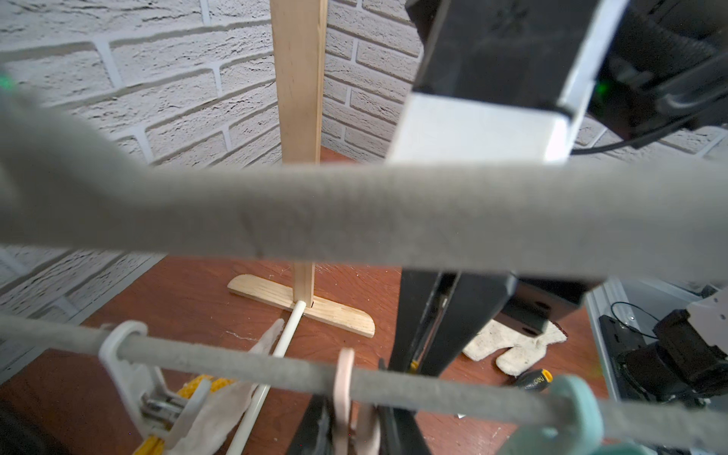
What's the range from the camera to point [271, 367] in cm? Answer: 7.5 centimetres
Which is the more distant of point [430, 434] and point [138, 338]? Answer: point [430, 434]
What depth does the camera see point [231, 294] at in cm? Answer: 38.3 centimetres
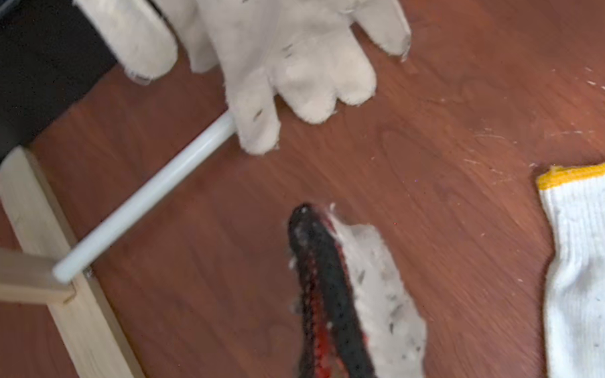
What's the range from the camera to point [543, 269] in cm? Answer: 24.6 centimetres
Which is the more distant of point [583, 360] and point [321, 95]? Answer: point [321, 95]
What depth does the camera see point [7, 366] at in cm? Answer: 35.7 centimetres
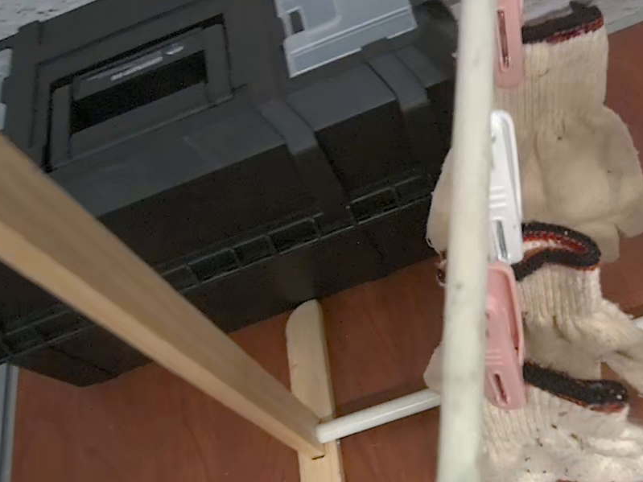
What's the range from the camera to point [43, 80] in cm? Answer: 44.4 centimetres
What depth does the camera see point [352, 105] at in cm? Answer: 33.8 centimetres
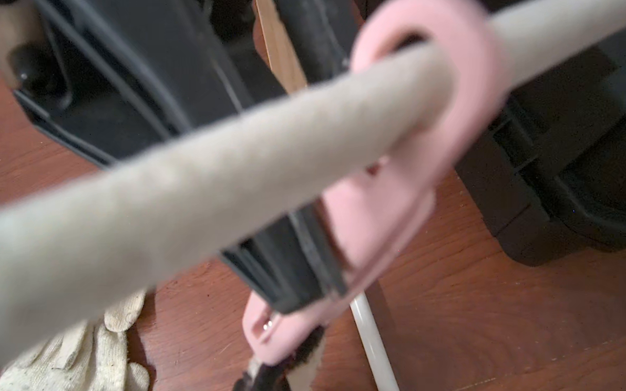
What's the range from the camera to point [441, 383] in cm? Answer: 26.8 centimetres
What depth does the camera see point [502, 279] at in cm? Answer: 29.6 centimetres
